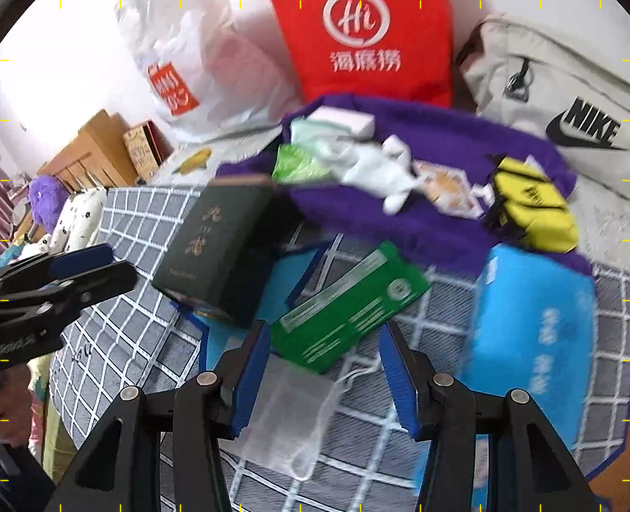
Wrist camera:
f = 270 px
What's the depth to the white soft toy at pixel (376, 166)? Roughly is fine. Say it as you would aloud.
Twenty-three centimetres.
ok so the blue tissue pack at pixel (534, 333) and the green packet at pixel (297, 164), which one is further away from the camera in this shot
The green packet.
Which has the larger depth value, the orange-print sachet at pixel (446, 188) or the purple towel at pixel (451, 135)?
The purple towel.
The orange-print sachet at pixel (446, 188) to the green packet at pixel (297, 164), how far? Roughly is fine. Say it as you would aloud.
Fifteen centimetres.
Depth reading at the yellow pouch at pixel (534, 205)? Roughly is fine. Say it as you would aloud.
Fifteen centimetres.
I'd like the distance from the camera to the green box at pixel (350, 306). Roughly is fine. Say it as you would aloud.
Twenty centimetres.
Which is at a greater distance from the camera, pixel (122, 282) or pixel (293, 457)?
Pixel (293, 457).
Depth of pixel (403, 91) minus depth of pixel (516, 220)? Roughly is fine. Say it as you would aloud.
Fifteen centimetres.
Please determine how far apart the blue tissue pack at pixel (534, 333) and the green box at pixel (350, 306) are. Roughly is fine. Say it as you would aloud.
Thirteen centimetres.
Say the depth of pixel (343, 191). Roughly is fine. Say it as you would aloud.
Twenty-seven centimetres.
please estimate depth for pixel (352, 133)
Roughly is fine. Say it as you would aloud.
Twenty-seven centimetres.
